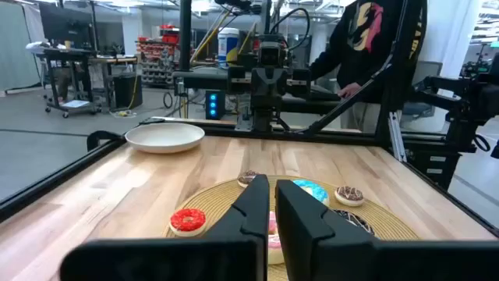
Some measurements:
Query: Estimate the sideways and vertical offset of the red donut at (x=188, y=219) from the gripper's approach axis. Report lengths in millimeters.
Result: 96 mm left / 158 mm down
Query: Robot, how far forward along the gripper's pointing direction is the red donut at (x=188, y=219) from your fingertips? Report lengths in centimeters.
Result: approximately 18.7 cm
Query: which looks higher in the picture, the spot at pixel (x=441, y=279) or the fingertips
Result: the fingertips
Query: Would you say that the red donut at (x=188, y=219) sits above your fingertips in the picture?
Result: no
